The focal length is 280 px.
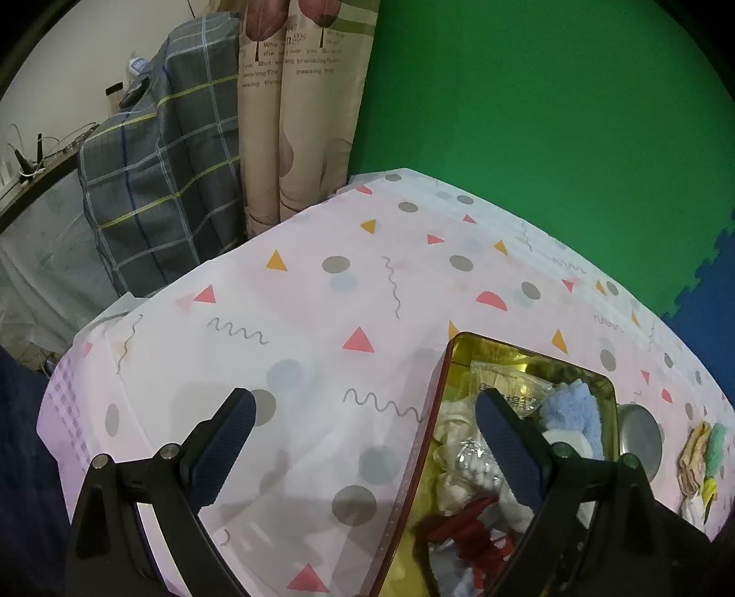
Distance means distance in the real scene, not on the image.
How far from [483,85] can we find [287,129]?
354mm

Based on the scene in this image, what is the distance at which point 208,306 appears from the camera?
0.879ft

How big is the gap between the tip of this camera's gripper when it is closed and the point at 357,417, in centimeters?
9.6

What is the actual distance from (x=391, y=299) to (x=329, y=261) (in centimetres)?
9.0

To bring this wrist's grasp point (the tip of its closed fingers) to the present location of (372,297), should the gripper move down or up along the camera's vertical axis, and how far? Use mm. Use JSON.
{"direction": "up", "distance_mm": 50}

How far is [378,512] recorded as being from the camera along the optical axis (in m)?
0.17

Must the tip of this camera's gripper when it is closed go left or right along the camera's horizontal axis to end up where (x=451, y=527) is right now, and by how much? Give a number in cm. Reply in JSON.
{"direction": "right", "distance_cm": 5.3}

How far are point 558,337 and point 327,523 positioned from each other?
311 mm

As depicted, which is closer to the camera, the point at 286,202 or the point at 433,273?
the point at 433,273

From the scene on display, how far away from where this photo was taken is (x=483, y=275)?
13.23 inches

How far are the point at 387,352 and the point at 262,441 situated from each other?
0.13 meters

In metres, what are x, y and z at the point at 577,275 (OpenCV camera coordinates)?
(0.344, -0.059, 0.364)

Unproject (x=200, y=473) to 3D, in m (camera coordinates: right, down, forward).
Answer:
(-0.048, 0.047, 0.063)

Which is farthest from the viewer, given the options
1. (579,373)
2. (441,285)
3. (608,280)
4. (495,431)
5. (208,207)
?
(208,207)

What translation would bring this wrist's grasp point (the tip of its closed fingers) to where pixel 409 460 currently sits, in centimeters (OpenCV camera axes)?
(3.3, 7.8, 6.1)

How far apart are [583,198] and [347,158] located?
486 mm

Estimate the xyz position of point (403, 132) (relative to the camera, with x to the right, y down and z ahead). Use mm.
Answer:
(78, -382, 510)

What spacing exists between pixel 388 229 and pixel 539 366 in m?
0.26

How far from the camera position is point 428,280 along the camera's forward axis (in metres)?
0.32

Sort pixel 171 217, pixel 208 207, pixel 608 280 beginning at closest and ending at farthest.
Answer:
pixel 608 280, pixel 171 217, pixel 208 207

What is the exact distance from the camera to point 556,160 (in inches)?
13.93

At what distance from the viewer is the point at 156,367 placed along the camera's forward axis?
0.692 ft

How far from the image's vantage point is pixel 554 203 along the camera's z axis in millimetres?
399

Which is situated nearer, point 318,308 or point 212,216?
point 318,308

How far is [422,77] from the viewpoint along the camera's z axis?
407mm

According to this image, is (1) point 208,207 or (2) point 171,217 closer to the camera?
(2) point 171,217

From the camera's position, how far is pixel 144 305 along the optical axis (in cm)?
25.0
